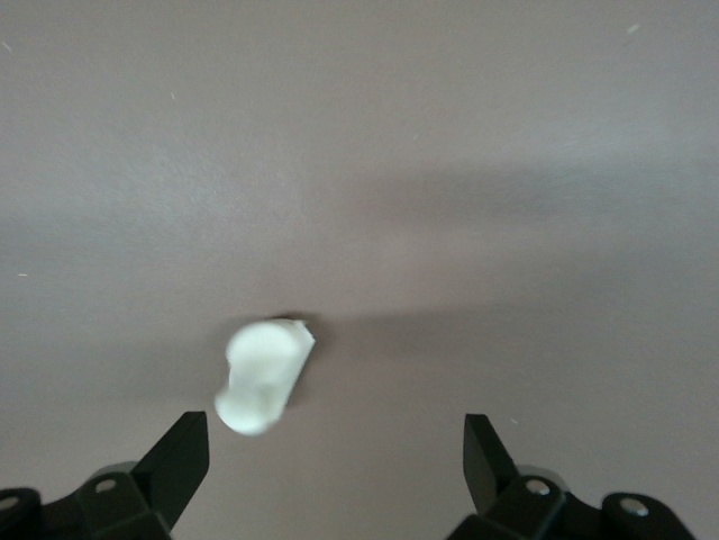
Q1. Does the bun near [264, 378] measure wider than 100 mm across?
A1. nope

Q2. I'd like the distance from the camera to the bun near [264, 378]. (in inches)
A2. 10.1 in

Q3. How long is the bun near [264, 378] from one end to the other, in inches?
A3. 2.7 in

